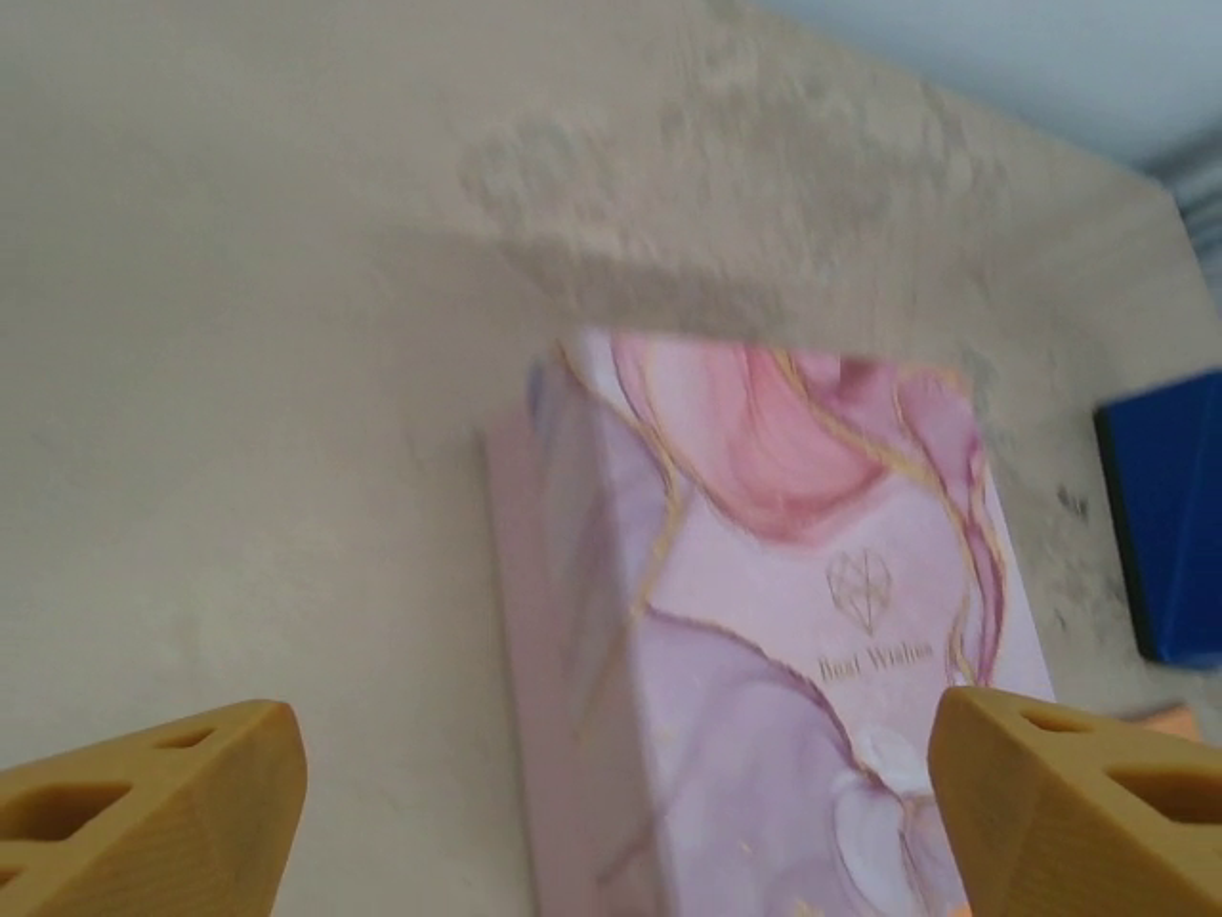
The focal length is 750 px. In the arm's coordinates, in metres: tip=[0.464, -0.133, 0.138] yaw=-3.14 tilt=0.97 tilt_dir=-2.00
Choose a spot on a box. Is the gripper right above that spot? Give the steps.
Box: at (764, 650)
Going straight down, the gripper lands at: (363, 738)
Gap right in the picture ~ 0.073 m
Gap up in the picture ~ 0.020 m
Picture right, in the arm's axes = (cos(yaw), sin(yaw)) = (cos(-3.14), sin(-3.14)) = (-1.000, -0.002)
Picture up, in the arm's axes = (-sin(yaw), cos(yaw)) = (0.002, -1.000)
Move = gap right * picture right + gap up * picture up = 0.073 * (-1.000, -0.002) + 0.020 * (0.002, -1.000) = (-0.073, -0.020) m
Goal = tip + move = (0.464, -0.133) + (-0.073, -0.020) = (0.391, -0.153) m
Length of the move = sqrt((-0.073)**2 + (-0.020)**2) = 0.076 m
Lined up (within 0.02 m)? 0.076 >= 0.02, so no
